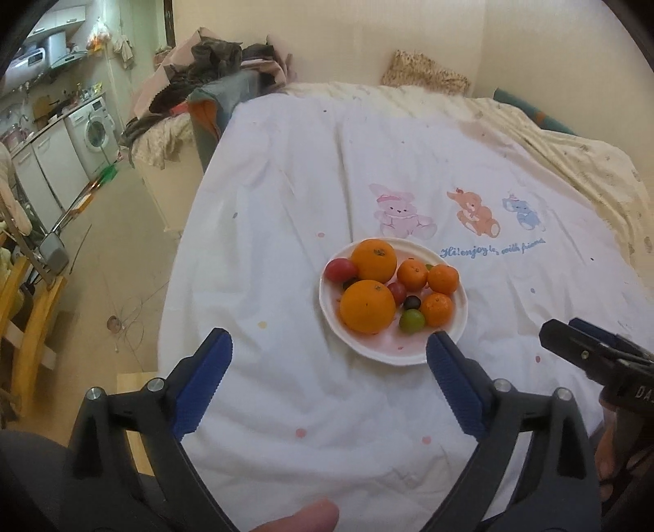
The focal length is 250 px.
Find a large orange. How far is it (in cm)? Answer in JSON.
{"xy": [367, 306], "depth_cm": 26.5}
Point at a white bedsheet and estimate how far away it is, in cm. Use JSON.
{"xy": [286, 196], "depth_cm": 43.5}
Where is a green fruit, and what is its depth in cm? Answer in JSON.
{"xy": [410, 319], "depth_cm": 28.5}
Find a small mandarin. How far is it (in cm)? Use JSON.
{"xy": [437, 309], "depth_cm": 28.4}
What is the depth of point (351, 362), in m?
0.26
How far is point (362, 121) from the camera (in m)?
0.68
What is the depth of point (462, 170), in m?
0.55
